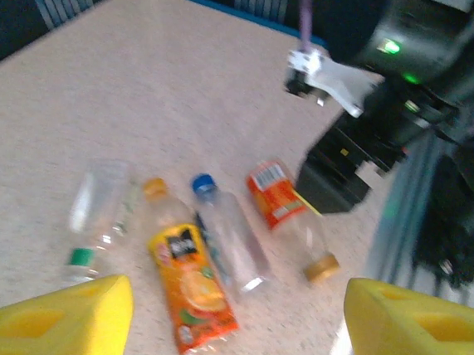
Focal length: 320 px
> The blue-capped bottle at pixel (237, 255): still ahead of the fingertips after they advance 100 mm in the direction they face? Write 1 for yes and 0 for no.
1
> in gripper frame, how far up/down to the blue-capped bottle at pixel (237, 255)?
down by 163 mm
